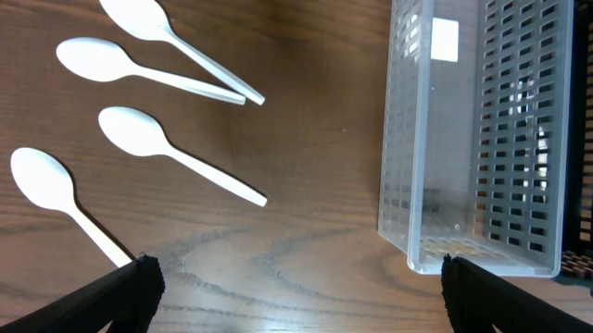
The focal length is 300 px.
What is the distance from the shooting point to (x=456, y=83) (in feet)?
1.058

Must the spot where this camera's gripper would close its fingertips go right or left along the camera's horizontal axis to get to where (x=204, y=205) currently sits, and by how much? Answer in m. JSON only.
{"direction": "left", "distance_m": 0.087}

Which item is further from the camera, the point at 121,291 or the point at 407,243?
the point at 407,243

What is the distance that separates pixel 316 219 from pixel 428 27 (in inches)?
7.54

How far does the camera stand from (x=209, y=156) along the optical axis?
0.281m

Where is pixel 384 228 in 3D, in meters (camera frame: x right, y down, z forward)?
(0.084, 0.060, 0.294)

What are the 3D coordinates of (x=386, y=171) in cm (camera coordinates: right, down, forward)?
(8.5, 0.4, 29.3)

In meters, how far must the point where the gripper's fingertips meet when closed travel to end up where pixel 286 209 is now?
0.197

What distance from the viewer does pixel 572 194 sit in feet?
1.080

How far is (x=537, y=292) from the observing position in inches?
13.21

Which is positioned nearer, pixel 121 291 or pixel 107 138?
pixel 121 291

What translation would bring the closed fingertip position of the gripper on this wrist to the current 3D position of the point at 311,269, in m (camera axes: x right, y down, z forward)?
(0.013, 0.067, 0.199)

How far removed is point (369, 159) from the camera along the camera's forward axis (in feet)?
1.006

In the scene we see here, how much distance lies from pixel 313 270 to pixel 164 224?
0.147 meters

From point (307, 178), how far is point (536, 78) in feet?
0.728

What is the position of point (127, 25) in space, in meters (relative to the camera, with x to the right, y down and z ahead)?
(-0.156, -0.129, 0.270)

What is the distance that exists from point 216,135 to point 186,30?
10.2 cm

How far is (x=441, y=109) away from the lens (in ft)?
1.049

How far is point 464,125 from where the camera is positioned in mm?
324

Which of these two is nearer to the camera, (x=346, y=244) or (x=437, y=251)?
(x=437, y=251)

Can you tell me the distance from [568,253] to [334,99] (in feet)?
0.975

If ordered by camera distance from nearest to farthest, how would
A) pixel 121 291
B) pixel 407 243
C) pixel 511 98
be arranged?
pixel 121 291 → pixel 407 243 → pixel 511 98

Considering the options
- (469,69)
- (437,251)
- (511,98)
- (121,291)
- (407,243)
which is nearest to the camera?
(121,291)

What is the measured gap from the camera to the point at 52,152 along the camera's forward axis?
0.260 metres

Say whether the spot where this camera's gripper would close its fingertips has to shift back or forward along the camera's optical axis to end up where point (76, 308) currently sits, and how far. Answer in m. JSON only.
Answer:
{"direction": "back", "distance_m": 0.034}

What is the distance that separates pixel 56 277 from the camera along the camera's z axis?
258 millimetres

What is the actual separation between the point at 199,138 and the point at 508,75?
0.302 m
